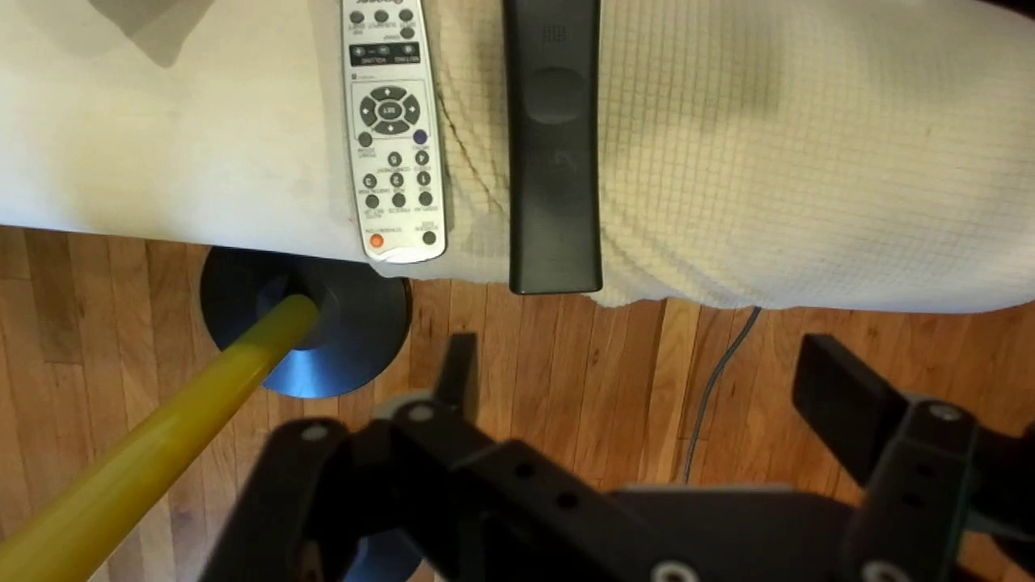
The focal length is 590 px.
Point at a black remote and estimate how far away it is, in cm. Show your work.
Pixel: (556, 203)
Edges: (509, 147), (597, 146)
Size in the image = √((597 − 509)² + (147 − 146)²) = 88 px
Physical size ≈ 4.7 cm
Distance from the camera = focal length × physical size / size in the image = 590 × 4.7 / 88 = 31.5 cm
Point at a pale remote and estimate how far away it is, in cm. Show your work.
Pixel: (394, 146)
Edges: (348, 135), (436, 124)
Size in the image = √((436 − 348)² + (135 − 124)²) = 89 px
Physical size ≈ 4.6 cm
Distance from the camera = focal length × physical size / size in the image = 590 × 4.6 / 89 = 30.5 cm
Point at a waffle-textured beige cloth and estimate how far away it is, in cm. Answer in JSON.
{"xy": [809, 162], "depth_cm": 34.4}
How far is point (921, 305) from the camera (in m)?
0.413
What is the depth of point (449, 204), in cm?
34.8
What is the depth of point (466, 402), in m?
0.129
